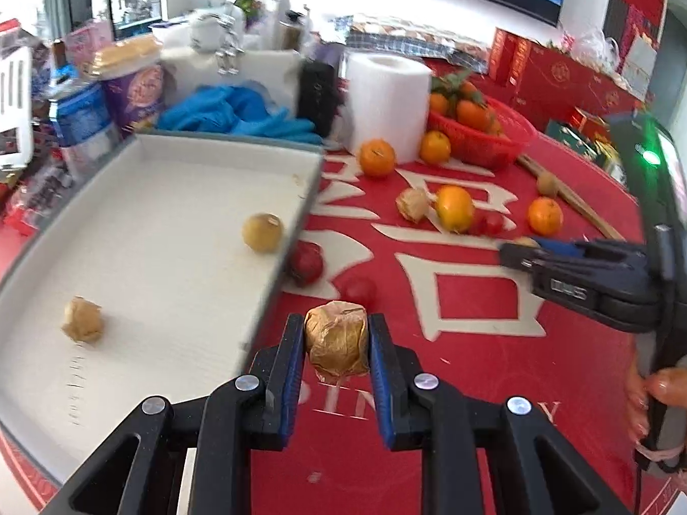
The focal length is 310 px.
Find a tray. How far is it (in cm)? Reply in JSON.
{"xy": [149, 243], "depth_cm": 20.9}
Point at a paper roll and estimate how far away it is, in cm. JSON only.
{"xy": [388, 89], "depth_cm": 25.1}
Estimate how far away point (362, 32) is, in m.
1.26
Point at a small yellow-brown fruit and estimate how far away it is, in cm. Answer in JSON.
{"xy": [261, 231], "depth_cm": 20.2}
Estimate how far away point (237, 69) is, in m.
0.27
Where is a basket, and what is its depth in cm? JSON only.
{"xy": [473, 146], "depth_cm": 29.7}
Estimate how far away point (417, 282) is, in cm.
20.8
